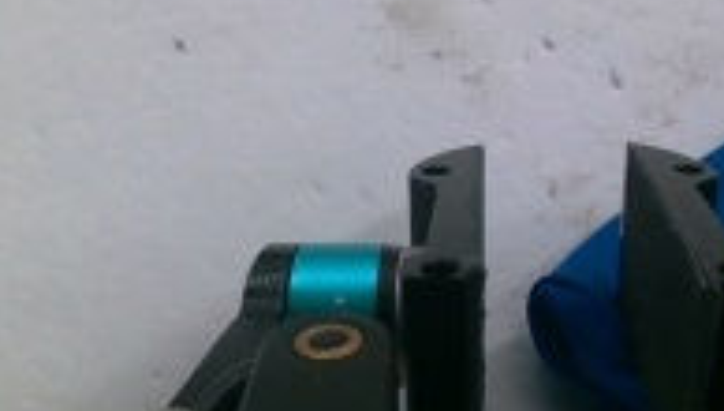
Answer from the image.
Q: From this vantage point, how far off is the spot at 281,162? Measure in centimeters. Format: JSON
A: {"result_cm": 12.9}
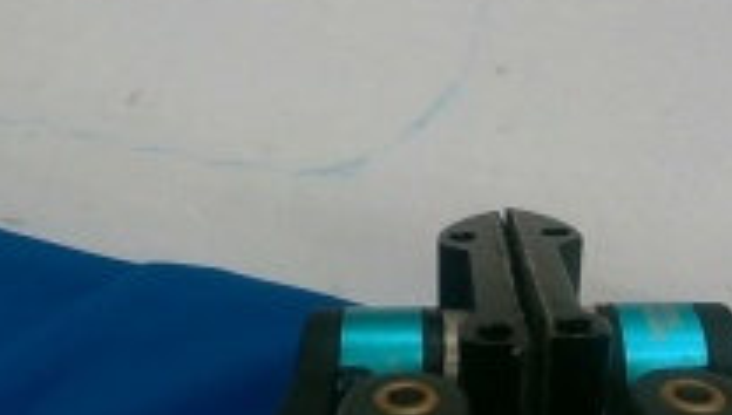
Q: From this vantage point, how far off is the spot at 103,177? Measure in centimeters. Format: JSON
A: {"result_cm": 17.7}
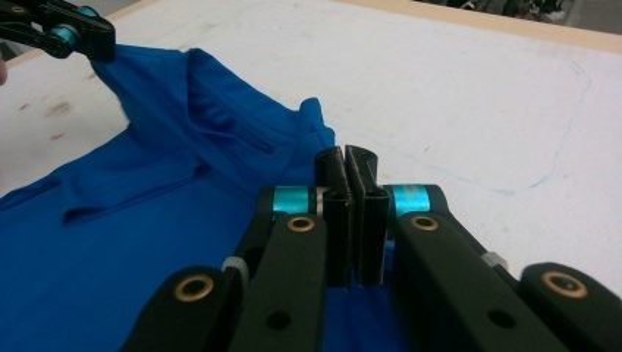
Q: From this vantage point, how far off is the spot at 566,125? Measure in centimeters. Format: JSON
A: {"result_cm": 23.1}
